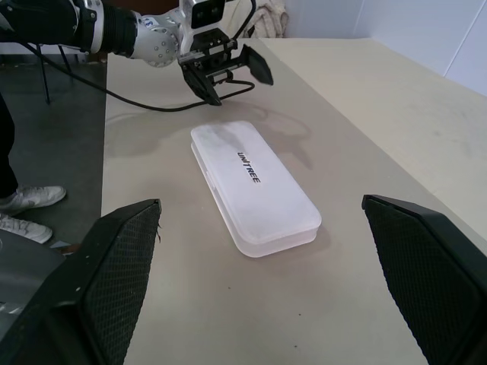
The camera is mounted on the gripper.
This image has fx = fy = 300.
Not the length, the width: how wide is the case? Use a full sentence. Answer: Measured across, the case comes to 9.4 cm.
Estimate depth: the case. Use a full sentence. Answer: The case has a depth from the camera of 33.3 cm.
